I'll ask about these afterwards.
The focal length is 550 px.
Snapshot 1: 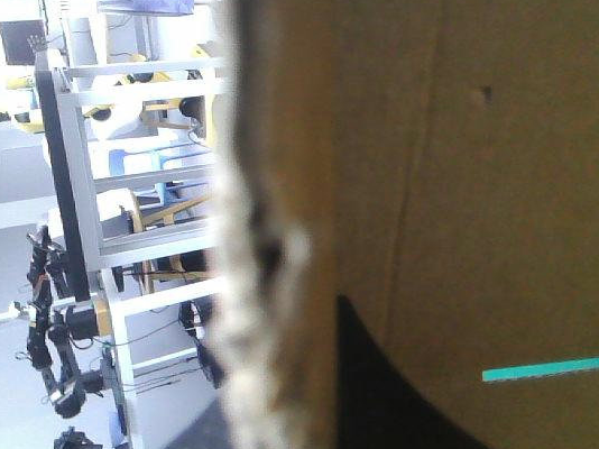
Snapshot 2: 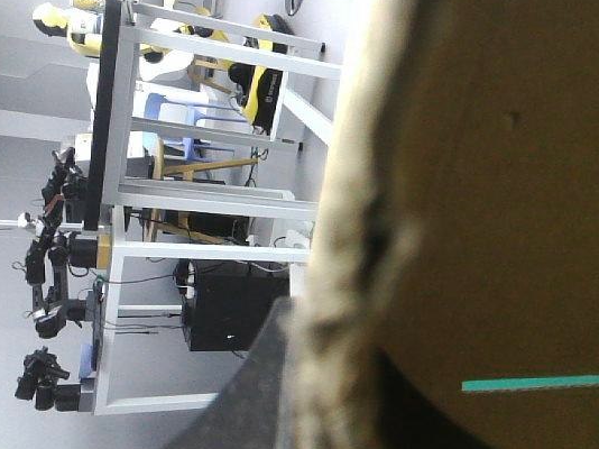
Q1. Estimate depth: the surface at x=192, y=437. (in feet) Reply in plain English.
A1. The range from the camera to the surface at x=192, y=437 is 0.2 feet.

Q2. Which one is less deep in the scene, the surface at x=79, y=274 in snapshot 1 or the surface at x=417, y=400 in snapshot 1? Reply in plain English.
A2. Checking the surface at x=79, y=274 in snapshot 1 against the surface at x=417, y=400 in snapshot 1, the one with less depth is the surface at x=417, y=400 in snapshot 1.

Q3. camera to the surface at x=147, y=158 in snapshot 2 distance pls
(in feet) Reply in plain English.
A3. The depth of the surface at x=147, y=158 in snapshot 2 is 11.4 feet.

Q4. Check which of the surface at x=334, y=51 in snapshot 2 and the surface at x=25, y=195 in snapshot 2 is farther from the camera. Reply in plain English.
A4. As for the surface at x=334, y=51 in snapshot 2 and the surface at x=25, y=195 in snapshot 2, the farther away is the surface at x=25, y=195 in snapshot 2.

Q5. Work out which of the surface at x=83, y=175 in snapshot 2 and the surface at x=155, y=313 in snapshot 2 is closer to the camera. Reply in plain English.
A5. Between the surface at x=83, y=175 in snapshot 2 and the surface at x=155, y=313 in snapshot 2, the lens is nearest to the surface at x=83, y=175 in snapshot 2.

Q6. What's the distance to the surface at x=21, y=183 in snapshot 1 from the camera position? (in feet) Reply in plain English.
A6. The surface at x=21, y=183 in snapshot 1 lies at roughly 15.7 feet from the camera.

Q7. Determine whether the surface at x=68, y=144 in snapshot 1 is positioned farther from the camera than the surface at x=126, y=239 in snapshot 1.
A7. no

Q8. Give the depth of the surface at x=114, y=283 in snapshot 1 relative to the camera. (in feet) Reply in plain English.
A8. Along the camera's viewing axis, the surface at x=114, y=283 in snapshot 1 is 6.9 feet out.

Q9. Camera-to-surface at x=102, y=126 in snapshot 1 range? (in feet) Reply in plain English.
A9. From where the picture was taken, the surface at x=102, y=126 in snapshot 1 is about 11.1 feet away.

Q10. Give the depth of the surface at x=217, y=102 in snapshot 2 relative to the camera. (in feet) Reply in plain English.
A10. The range from the camera to the surface at x=217, y=102 in snapshot 2 is 12.0 feet.

